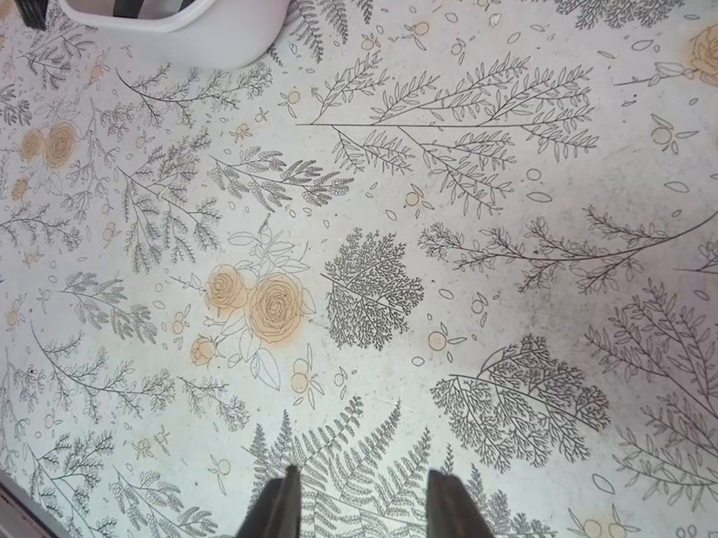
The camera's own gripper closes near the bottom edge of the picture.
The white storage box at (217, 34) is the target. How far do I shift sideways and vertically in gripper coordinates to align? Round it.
left: 9 cm / up: 8 cm

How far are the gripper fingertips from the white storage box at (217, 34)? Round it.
~26 cm

